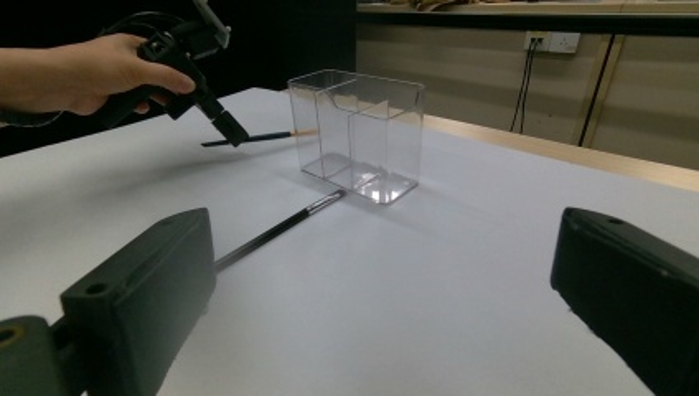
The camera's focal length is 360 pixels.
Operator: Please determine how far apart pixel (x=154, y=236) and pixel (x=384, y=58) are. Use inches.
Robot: 72.3 in.
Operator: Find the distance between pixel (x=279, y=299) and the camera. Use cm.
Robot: 24.6 cm.
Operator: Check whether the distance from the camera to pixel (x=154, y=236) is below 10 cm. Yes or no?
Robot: Yes.
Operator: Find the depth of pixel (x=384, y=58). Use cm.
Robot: 176.2 cm.
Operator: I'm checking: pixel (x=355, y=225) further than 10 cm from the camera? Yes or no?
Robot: Yes.
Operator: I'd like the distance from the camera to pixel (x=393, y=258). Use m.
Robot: 0.275 m.
